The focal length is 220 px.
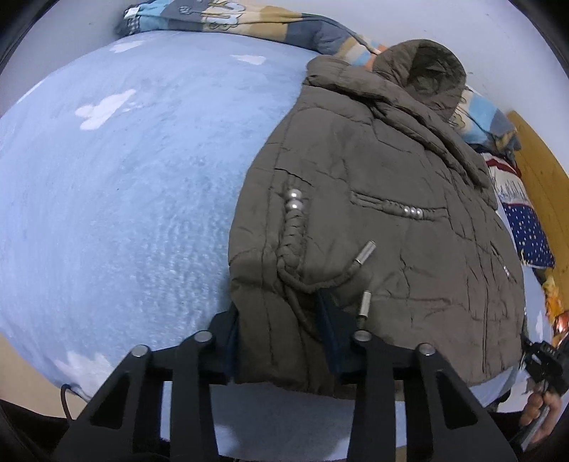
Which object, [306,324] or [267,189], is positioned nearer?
[306,324]

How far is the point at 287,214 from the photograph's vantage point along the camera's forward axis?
134mm

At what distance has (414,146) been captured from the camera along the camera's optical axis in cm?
24.2

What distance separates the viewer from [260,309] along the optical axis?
0.104 meters

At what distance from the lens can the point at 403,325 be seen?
0.409 ft

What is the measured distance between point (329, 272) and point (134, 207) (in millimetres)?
140

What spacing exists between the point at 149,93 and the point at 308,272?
11.61 inches

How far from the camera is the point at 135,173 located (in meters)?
0.144

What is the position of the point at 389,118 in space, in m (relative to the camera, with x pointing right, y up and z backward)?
(0.144, 0.162, -0.240)

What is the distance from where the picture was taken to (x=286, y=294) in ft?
0.376

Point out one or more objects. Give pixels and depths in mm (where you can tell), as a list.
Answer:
- olive-brown padded hooded jacket (384, 198): 176 mm
- dark blue star-patterned cloth (530, 234)
- yellow wooden panel (544, 170)

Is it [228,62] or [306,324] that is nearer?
[306,324]

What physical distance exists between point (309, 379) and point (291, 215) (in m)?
0.095

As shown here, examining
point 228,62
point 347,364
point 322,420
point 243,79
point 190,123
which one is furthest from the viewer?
point 228,62

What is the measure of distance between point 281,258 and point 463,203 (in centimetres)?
29.1

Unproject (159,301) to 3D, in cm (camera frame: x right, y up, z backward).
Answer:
(-7.2, -3.7, -10.9)

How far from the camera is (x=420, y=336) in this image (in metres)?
0.123

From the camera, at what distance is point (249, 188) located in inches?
5.42
